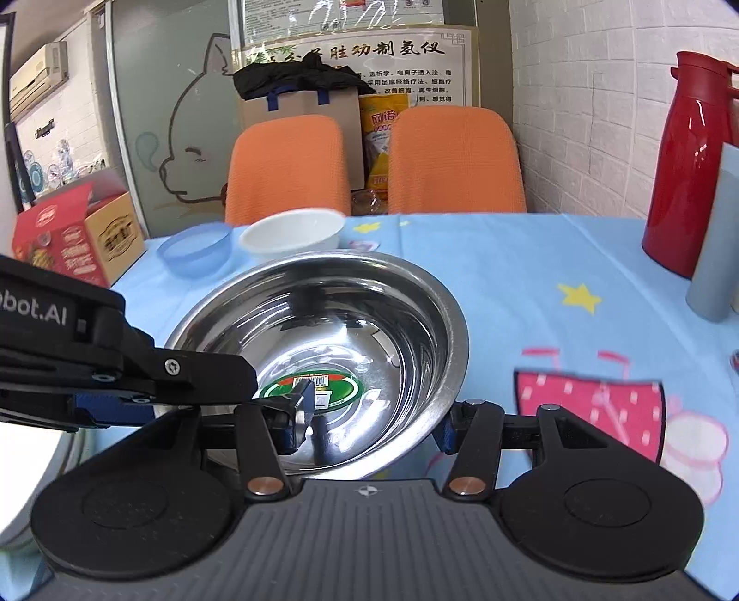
[request] From where the camera is, is point (258,228) the more distant one compared to point (396,100)? Answer in JSON.
[reply] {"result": false}
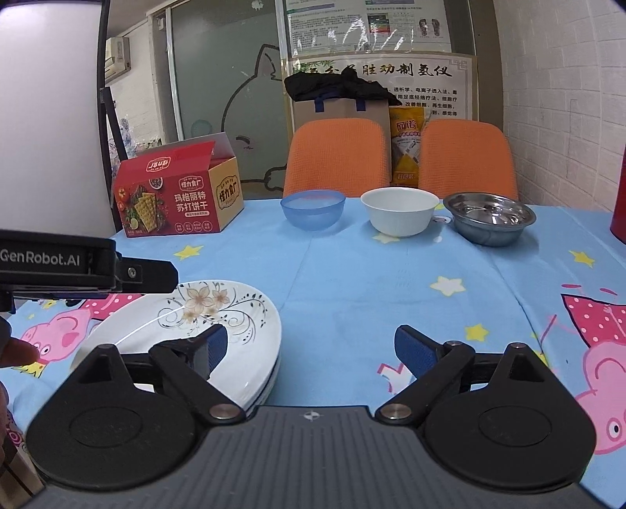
[request] From where the camera is, is point (426,346) the more distant one compared to point (105,127)? Answer in JSON.
[reply] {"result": false}
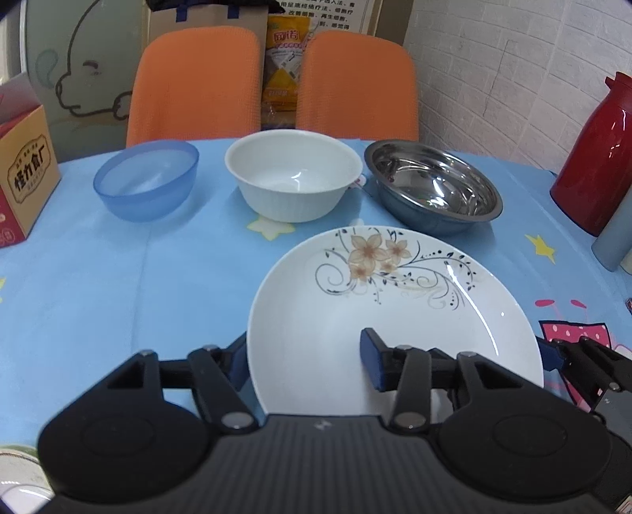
[request] From where the camera is, is point (350,260) the more distant one compared to point (541,266)? Answer in JSON.
[reply] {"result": false}
